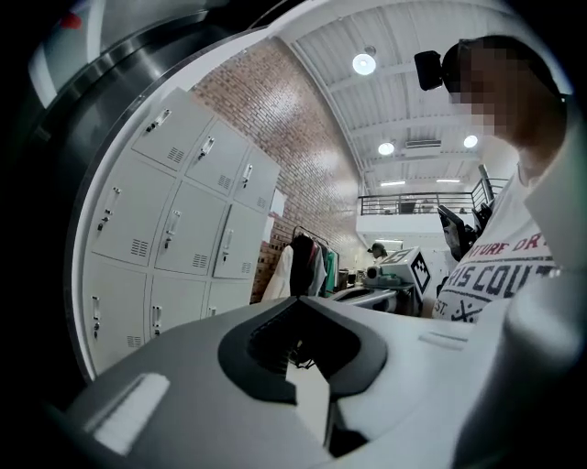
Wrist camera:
**Question:** Is the spot at 273,224 at less than 70 centimetres from the camera?
**Answer:** no

**Question:** Work out how far the spot at 214,195 is from the camera's viewpoint. Measure in centimeters. Just the number.
**Answer:** 67.3

**Question:** Distance of the spot at 174,226 from camera < 31 centimetres?
**Answer:** no

**Question:** Camera-to-spot at 204,134 range in centimeters? Just the number.
**Answer:** 57.9

**Question:** Camera-to-spot at 256,129 range in centimeters? Just the number.
**Answer:** 135.5

**Question:** How much farther off is the spot at 374,179 than the spot at 201,268 in centimeters? Just the number.
**Answer:** 496.4

